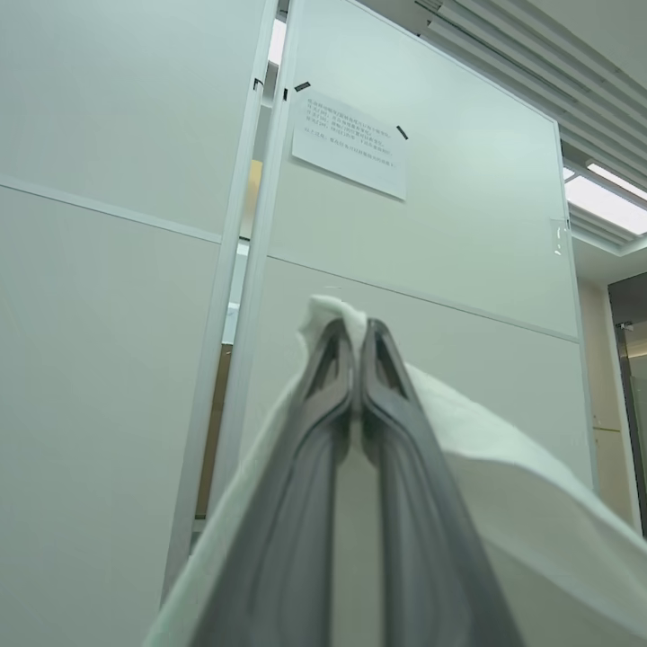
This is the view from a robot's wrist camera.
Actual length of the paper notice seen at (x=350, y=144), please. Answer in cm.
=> 31.1 centimetres.
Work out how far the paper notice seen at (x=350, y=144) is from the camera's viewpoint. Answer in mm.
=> 1031 millimetres.
